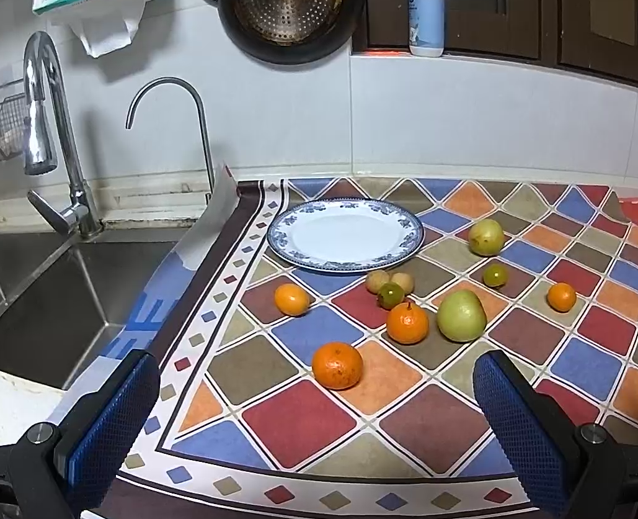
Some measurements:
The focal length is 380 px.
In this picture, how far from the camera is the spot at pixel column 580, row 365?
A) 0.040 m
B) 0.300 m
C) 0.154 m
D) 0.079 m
B)
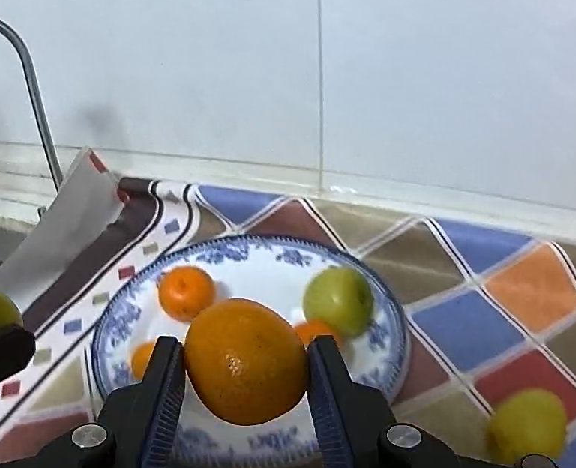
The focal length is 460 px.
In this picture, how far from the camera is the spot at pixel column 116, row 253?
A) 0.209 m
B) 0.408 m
B)
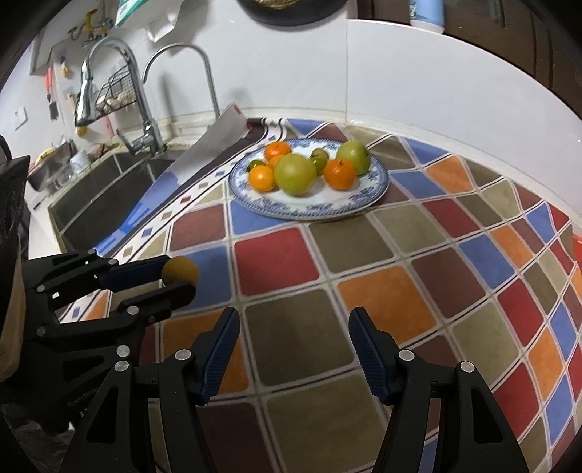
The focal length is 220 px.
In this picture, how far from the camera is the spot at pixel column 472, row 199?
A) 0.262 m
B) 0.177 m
A)
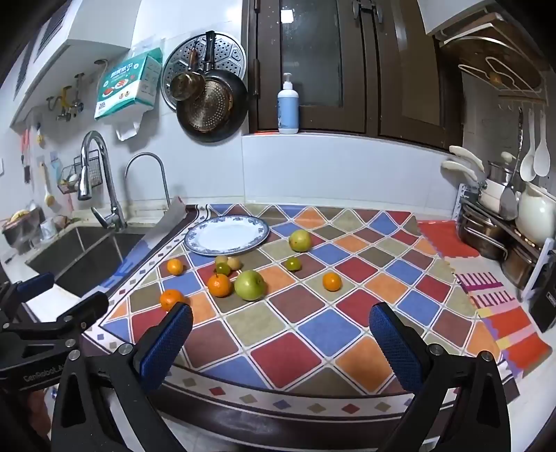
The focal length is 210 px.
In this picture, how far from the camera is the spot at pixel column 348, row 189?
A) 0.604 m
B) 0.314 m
A)
